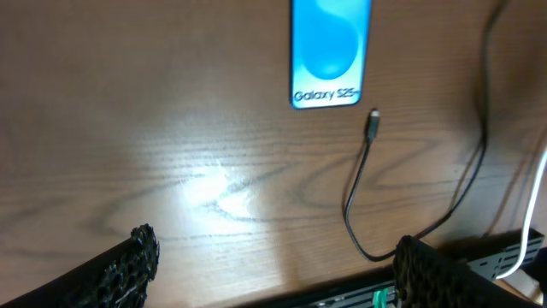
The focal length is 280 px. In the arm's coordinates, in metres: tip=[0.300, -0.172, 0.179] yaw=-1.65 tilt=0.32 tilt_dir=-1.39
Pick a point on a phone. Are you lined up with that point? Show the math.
Phone: pixel (331, 21)
Spot straight below the gripper: (213, 121)
Offset right in the image ≈ 0.106 m
Offset up in the image ≈ 0.087 m
Image right, in the arm's axes = (cos(yaw), sin(yaw)) = (cos(-1.65), sin(-1.65)) = (-0.079, -0.997)
Image up, in the arm's axes = (-sin(yaw), cos(yaw)) = (0.997, -0.079)
Move = offset right · image right + offset up · image up = 0.106 · (-0.079, -0.997) + 0.087 · (0.997, -0.079) = (0.078, -0.113) m
Target = tip + move = (0.300, -0.172) + (0.078, -0.113) = (0.378, -0.285) m
Distance to move = √(0.078² + (-0.113)²) = 0.137 m
Lined up (within 0.02 m)? 0.137 ≥ 0.02, so no
